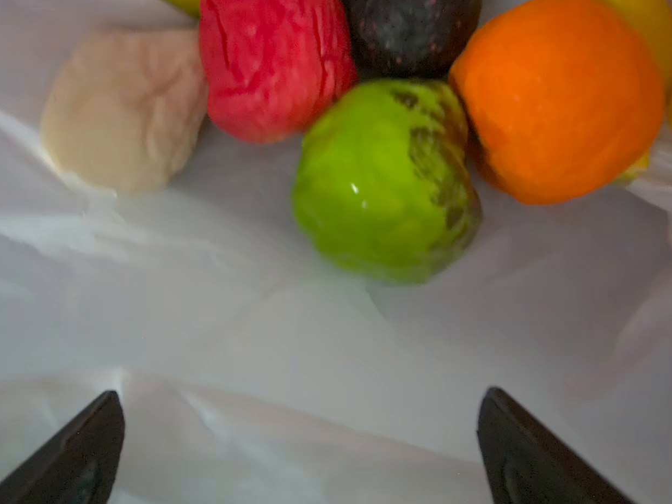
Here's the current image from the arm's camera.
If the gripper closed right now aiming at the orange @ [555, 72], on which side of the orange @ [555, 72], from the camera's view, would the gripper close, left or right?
Left
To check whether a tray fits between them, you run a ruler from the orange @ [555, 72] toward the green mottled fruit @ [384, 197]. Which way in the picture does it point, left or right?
Left
